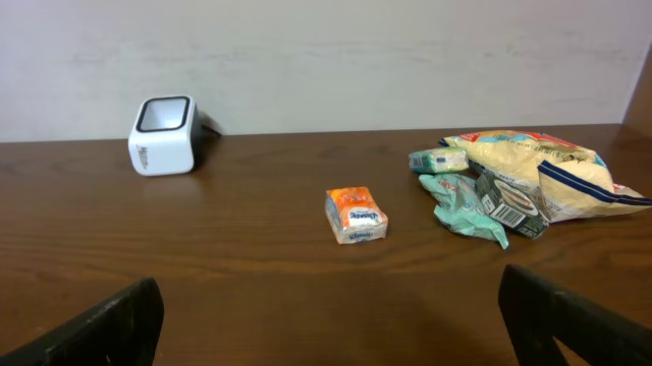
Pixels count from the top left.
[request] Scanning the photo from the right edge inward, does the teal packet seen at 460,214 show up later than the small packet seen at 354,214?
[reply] no
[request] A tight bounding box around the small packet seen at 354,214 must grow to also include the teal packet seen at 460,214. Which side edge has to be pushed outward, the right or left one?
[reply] right
